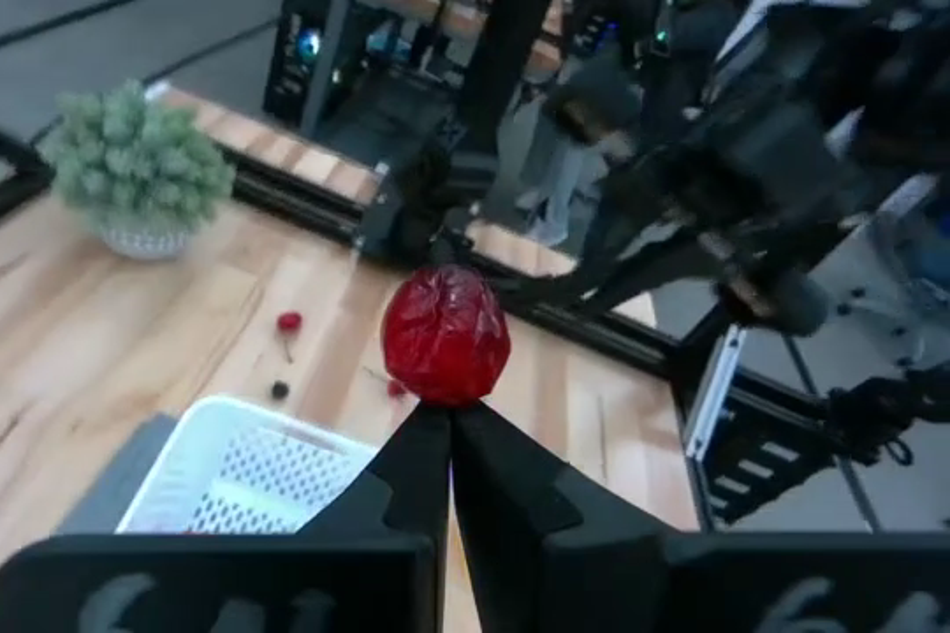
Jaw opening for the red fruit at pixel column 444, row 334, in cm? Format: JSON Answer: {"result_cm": 2.3}
